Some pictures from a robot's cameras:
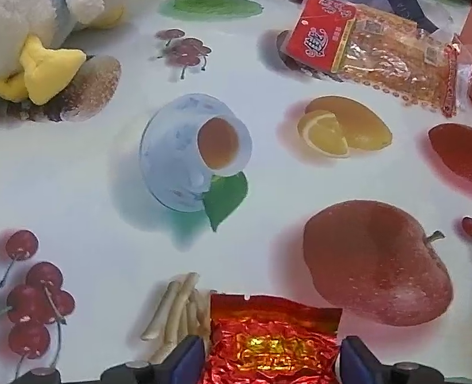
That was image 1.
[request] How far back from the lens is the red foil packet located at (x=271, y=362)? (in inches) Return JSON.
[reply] {"value_in": 5.6}
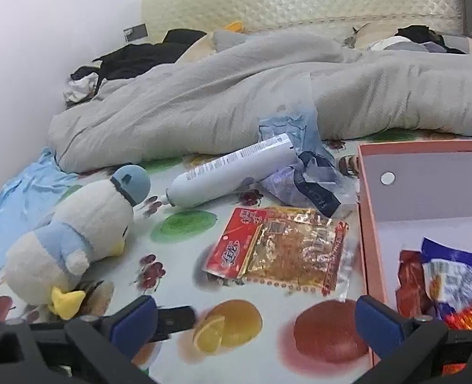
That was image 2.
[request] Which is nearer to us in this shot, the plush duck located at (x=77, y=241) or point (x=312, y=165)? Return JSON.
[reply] {"value": "plush duck located at (x=77, y=241)"}
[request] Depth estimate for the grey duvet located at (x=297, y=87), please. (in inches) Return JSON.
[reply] {"value_in": 26.3}
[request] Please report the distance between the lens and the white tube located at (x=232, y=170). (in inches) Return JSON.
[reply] {"value_in": 21.5}
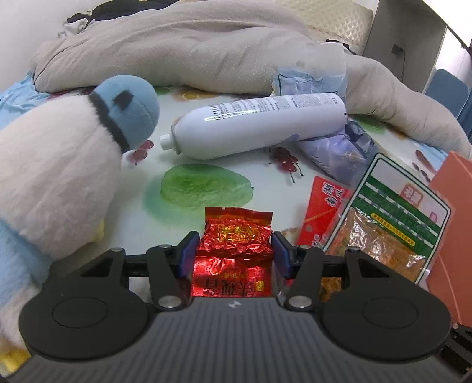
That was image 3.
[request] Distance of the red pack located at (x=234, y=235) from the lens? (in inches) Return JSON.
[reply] {"value_in": 5.9}
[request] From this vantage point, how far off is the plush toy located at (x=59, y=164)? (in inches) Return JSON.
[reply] {"value_in": 3.4}
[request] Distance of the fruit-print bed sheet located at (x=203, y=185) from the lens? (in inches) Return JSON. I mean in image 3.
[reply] {"value_in": 8.7}
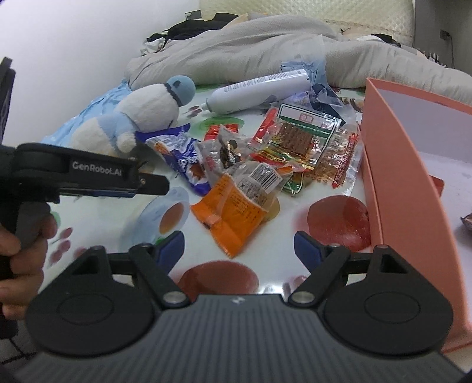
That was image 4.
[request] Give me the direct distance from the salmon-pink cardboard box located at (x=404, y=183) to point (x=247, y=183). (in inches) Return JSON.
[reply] {"value_in": 6.0}
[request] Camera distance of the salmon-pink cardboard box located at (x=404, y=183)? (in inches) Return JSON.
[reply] {"value_in": 5.4}
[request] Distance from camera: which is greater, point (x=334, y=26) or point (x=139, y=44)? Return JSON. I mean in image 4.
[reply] {"value": "point (x=139, y=44)"}
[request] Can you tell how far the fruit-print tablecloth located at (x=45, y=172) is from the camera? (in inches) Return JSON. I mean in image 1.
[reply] {"value_in": 9.3}
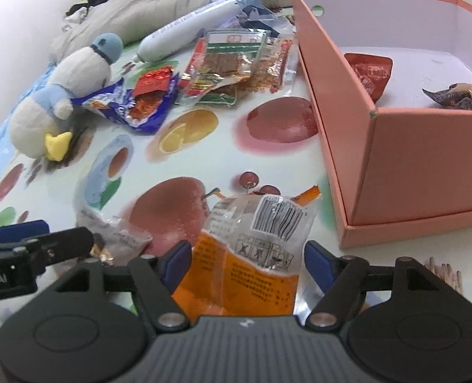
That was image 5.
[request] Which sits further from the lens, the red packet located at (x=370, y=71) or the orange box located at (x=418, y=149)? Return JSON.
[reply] {"value": "red packet"}
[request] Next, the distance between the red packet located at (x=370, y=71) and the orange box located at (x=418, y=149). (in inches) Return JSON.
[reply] {"value_in": 7.8}
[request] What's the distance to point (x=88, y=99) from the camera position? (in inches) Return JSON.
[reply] {"value_in": 13.8}
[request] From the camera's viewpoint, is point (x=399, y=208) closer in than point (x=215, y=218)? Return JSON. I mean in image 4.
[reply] {"value": true}
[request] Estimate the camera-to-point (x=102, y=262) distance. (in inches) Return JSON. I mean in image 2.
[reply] {"value_in": 19.6}
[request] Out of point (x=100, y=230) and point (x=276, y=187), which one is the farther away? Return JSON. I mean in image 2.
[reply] {"value": "point (x=276, y=187)"}
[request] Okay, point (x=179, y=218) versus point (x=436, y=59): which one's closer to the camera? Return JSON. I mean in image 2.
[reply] {"value": "point (x=179, y=218)"}
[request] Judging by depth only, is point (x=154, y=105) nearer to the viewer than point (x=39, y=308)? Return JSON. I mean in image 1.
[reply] {"value": false}
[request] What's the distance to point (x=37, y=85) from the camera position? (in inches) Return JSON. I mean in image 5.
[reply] {"value_in": 27.6}
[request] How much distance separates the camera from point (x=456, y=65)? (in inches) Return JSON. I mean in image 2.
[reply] {"value_in": 27.5}
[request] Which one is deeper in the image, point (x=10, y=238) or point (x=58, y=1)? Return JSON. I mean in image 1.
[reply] {"value": "point (x=58, y=1)"}
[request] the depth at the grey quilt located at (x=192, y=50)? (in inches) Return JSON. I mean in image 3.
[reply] {"value_in": 12.7}
